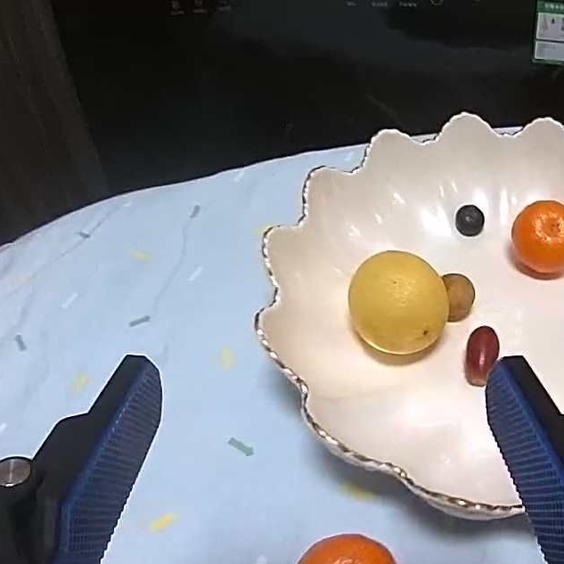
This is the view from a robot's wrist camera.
If the image centre were the origin and the x-axis pointed left, would the orange mandarin near (546, 236)'s x value be negative or positive? Negative.
Pulling the yellow citrus toward the side edge of the photo it's farthest from: right or left? Left.
